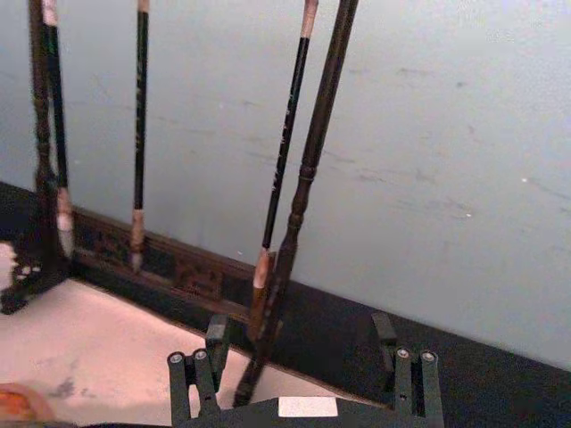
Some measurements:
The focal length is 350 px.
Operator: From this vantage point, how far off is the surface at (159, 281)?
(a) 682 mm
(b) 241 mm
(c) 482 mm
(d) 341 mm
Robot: d
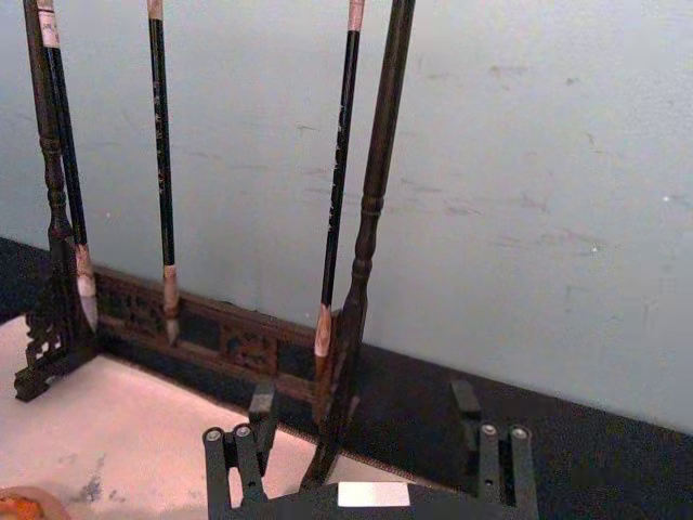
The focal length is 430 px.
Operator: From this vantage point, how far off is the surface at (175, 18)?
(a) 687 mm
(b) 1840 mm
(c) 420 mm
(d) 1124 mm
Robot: c
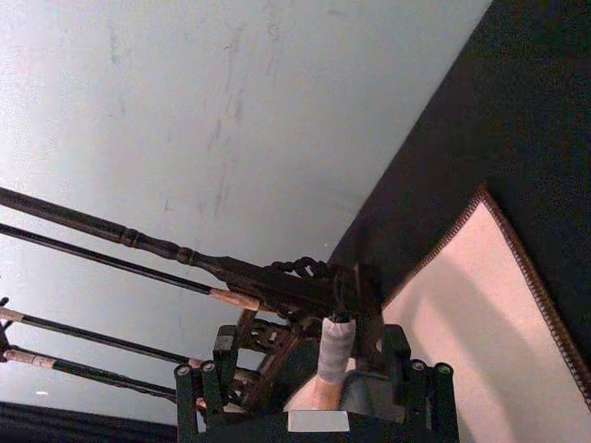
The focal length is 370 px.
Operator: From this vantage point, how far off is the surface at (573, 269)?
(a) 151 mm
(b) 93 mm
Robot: a
